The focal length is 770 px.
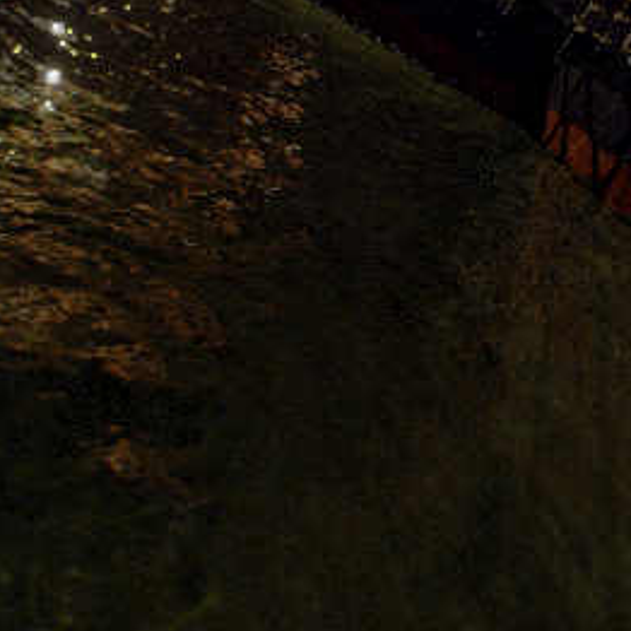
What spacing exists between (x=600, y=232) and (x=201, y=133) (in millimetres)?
5888

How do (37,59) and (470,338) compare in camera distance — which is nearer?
(470,338)

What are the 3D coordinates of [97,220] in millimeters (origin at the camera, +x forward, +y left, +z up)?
(10597, 2641, 1276)

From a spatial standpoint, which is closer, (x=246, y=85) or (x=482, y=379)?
(x=482, y=379)

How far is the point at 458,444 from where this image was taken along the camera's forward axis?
9270mm

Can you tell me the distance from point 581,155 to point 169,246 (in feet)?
18.3

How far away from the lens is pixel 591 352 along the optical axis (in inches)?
314

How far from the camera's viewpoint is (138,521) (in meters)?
7.44

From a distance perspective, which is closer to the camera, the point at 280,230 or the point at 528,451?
the point at 528,451

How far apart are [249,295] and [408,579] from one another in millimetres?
4797

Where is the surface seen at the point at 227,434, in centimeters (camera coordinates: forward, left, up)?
(871, 82, -118)

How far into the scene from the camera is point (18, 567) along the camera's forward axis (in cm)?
658

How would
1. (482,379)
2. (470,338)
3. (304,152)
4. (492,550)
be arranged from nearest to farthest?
(492,550) → (482,379) → (470,338) → (304,152)

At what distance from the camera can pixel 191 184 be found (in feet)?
37.9

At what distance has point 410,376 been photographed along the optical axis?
10501 millimetres

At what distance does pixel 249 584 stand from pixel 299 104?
6.69 m

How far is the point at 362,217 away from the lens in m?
12.2

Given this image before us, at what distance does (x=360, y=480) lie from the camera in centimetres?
866

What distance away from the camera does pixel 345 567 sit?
758 centimetres

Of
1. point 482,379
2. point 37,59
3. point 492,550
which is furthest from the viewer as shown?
point 37,59

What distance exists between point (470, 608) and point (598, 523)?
1386mm

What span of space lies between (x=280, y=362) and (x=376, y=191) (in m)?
3.38

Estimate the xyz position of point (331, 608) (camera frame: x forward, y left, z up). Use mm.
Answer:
(7123, -215, -2446)
